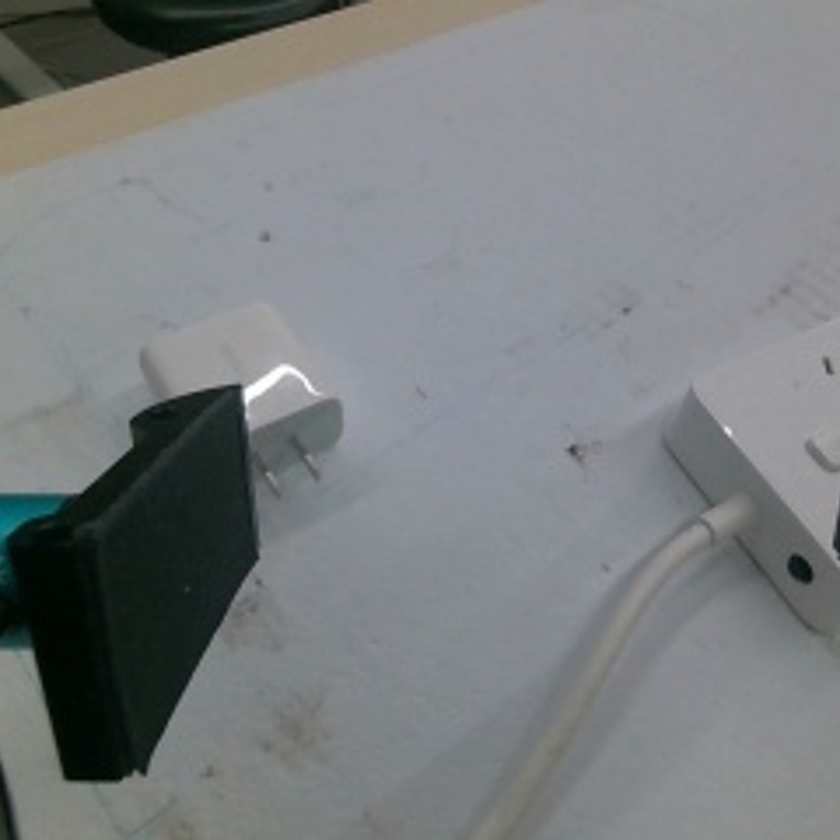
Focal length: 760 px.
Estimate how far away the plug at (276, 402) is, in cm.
24.2
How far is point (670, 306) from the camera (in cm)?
31.3
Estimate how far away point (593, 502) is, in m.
0.248
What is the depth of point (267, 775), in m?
0.186
